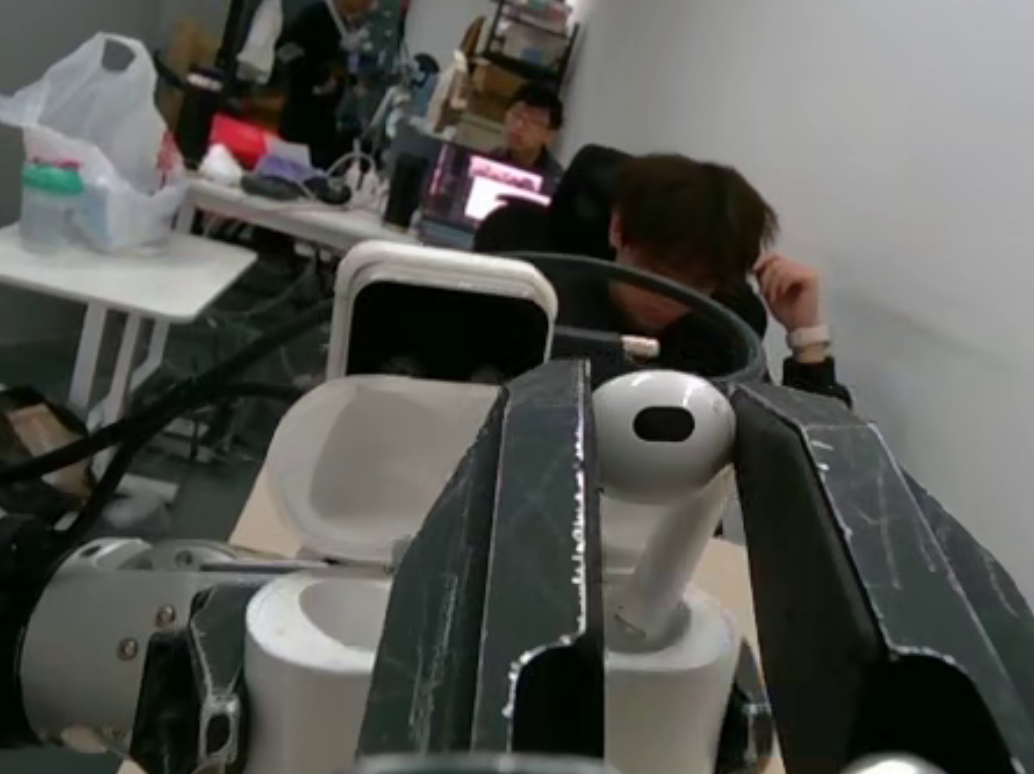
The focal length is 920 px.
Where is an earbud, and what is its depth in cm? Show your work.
Position in the image: (663, 424)
Edges: (659, 373), (673, 497)
Size in the image = √((673 - 659)² + (497 - 373)²) = 125 px
Real size ≈ 1.4 cm
Depth = focal length · real size / size in the image = 920 · 1.4 / 125 = 10.3 cm
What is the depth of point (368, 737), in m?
0.057
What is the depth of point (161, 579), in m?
0.245
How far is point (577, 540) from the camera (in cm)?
6.6
